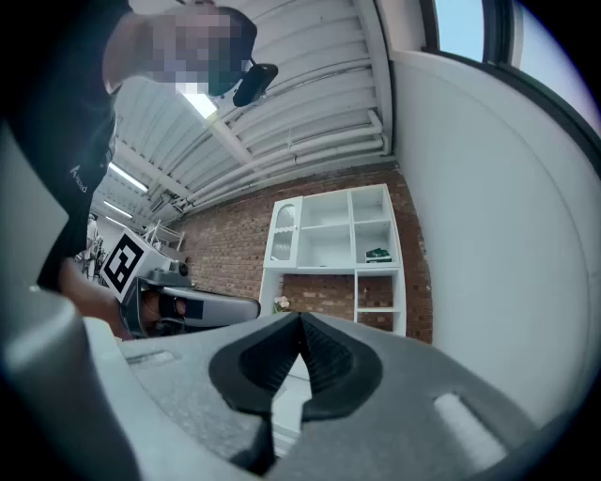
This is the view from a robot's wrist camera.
The distance separating the brick wall seen at (225, 244) and the surface at (259, 249) is roughly 2 ft.
Comparing how far the surface at (247, 290) and the brick wall seen at (225, 244) are from the camera, the nearer is the surface at (247, 290).
The surface at (195, 130) sits 5 ft from the camera.
